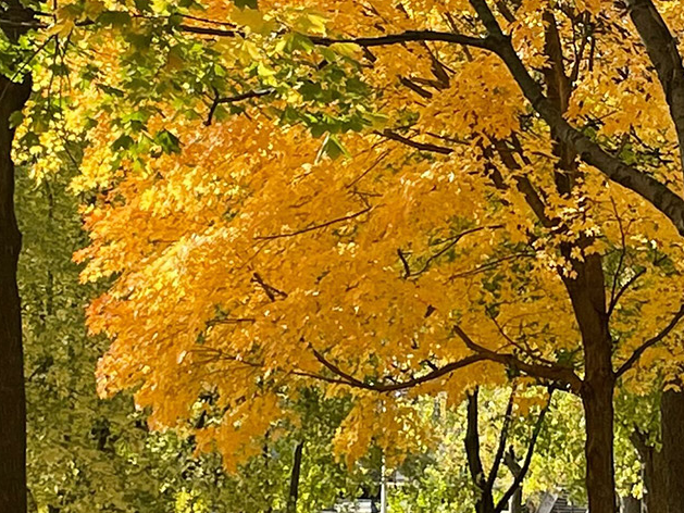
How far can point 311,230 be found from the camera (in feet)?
47.6

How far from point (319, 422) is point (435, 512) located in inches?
443

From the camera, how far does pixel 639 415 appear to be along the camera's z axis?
3169cm

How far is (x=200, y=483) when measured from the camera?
30944mm

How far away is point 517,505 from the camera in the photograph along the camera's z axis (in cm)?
3881

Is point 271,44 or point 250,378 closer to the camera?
point 271,44

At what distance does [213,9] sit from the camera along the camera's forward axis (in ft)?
42.7

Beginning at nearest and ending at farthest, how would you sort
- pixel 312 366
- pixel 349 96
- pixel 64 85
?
1. pixel 349 96
2. pixel 64 85
3. pixel 312 366

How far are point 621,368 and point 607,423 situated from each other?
1254 mm

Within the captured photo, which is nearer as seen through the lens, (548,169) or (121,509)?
(548,169)

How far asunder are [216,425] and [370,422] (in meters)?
1.55

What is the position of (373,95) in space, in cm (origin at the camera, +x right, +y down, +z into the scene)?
(24, -120, 1216)

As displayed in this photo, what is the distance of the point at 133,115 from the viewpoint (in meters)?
10.9

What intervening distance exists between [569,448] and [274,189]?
1007 inches

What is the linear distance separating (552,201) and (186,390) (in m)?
3.74

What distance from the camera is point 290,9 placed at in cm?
1042

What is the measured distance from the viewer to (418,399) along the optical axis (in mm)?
16910

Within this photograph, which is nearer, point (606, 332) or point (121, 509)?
point (606, 332)

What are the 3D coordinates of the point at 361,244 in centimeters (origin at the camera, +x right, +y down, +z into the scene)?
(18, -11, 1433)

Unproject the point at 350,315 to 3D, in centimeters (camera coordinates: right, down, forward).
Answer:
(9, 52, 1460)

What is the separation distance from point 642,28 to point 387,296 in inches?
258

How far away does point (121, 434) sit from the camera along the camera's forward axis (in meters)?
29.6

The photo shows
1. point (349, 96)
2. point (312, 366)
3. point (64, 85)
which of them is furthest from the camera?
point (312, 366)
